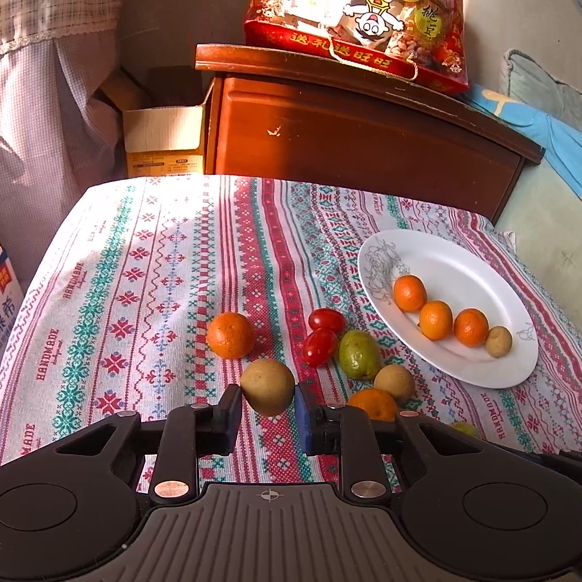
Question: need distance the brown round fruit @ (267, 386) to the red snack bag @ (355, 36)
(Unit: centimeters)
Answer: 55.7cm

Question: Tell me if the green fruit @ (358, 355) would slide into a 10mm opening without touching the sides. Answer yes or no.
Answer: no

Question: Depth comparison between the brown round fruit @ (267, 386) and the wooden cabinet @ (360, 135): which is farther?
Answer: the wooden cabinet

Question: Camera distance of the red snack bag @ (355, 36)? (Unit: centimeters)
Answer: 39.5cm

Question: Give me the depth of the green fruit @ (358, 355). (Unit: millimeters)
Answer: 206mm

